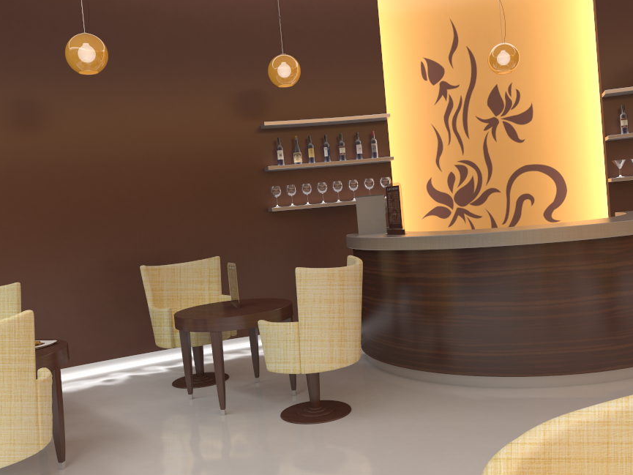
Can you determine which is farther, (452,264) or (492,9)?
(492,9)

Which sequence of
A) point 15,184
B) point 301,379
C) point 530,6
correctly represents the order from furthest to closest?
point 530,6 > point 15,184 > point 301,379

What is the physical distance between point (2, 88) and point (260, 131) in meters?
2.43

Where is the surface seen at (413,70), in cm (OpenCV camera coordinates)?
(115, -197, 762)

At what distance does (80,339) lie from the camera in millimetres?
6084

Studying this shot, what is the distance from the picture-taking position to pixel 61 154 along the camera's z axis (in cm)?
601

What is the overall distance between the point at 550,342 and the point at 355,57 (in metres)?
3.81

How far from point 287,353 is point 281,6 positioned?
4175mm

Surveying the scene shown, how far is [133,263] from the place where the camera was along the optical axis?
632 centimetres

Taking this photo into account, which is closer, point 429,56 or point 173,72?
point 173,72

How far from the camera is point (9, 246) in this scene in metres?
5.77

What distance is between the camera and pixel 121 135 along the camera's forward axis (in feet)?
20.6

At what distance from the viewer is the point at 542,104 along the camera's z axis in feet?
24.3

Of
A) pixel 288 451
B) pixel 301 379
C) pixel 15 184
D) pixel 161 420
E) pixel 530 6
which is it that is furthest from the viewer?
pixel 530 6

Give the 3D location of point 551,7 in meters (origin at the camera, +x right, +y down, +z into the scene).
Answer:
(2.67, -2.61, 7.32)

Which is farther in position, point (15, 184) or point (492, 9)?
point (492, 9)

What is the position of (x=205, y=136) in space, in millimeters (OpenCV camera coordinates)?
(-1123, -1026, 6600)

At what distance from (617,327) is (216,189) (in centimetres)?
396

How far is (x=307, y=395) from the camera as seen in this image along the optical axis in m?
4.78

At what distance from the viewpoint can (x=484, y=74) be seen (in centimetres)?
748

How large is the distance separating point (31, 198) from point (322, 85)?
121 inches

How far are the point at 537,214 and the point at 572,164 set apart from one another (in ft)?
2.24

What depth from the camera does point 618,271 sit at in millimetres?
4400
